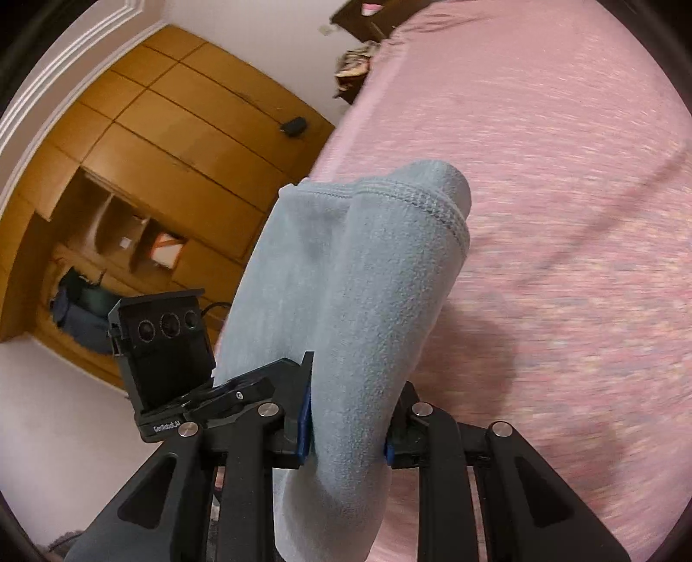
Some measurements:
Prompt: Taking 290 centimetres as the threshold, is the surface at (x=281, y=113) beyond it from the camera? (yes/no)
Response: no

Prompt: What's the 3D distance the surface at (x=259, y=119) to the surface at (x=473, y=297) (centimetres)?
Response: Roughly 222.7 centimetres in a straight line.

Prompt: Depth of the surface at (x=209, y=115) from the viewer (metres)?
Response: Around 1.500 metres.

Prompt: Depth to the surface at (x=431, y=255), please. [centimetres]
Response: 7.0 centimetres.

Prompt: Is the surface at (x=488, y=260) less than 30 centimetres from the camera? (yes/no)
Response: yes

